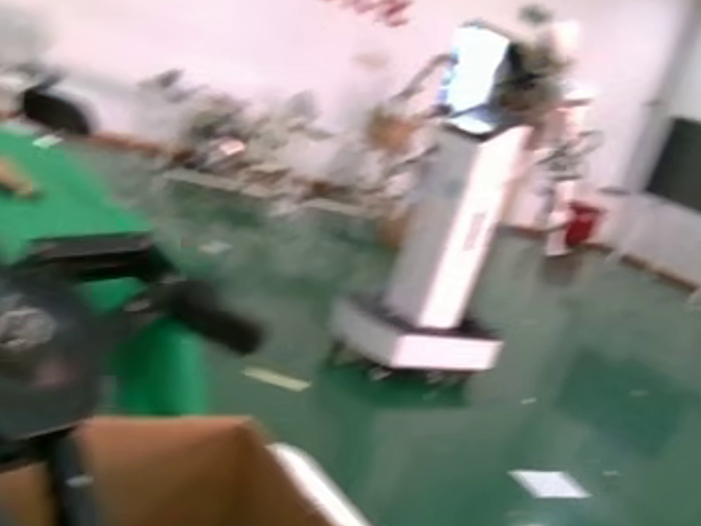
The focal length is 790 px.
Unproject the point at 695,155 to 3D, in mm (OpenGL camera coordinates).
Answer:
(3018, 932, -6883)

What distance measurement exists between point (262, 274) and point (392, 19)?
114.56 inches

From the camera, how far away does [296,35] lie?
599.0cm

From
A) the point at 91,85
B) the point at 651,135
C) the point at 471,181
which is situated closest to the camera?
the point at 471,181

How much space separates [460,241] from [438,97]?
342.4 centimetres

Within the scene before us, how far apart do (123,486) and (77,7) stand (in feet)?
17.251

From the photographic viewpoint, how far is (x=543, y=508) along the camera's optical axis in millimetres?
2592

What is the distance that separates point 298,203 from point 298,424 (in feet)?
11.329

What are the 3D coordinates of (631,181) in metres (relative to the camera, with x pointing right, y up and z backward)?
(2.663, 0.761, -7.471)

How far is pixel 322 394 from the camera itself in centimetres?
299.5

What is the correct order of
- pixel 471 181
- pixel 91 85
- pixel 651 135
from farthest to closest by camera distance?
1. pixel 651 135
2. pixel 91 85
3. pixel 471 181

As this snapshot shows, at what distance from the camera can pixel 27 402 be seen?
267 mm

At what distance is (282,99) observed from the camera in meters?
6.068

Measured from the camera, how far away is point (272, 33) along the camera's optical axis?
233.01 inches

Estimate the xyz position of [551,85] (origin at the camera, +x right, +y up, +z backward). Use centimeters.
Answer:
(80.8, 70.7, -322.2)

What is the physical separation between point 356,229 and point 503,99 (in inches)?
99.06

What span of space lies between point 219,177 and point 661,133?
417.4 cm

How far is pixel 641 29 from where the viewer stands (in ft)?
23.776

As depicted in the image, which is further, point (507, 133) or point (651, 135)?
point (651, 135)

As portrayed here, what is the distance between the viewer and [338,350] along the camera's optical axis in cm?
348.1

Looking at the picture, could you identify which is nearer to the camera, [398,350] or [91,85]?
[398,350]

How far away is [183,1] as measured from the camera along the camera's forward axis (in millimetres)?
5574

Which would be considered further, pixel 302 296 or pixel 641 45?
pixel 641 45
